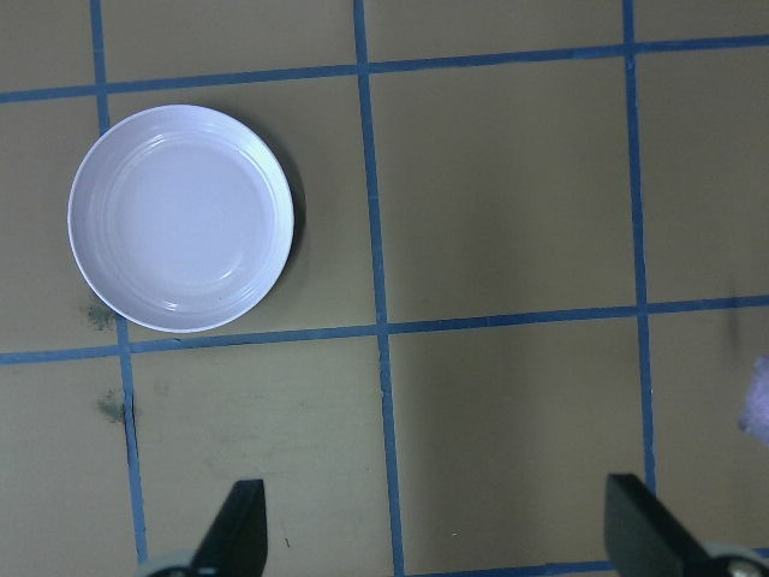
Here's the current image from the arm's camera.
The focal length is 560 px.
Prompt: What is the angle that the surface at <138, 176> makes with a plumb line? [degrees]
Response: ~79 deg

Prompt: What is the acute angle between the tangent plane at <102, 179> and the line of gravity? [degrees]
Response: ~54 deg

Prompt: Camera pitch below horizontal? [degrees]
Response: ~88 deg

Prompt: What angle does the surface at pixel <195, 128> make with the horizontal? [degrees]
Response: ~33 deg

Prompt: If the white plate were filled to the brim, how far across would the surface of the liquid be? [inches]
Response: ~7 inches

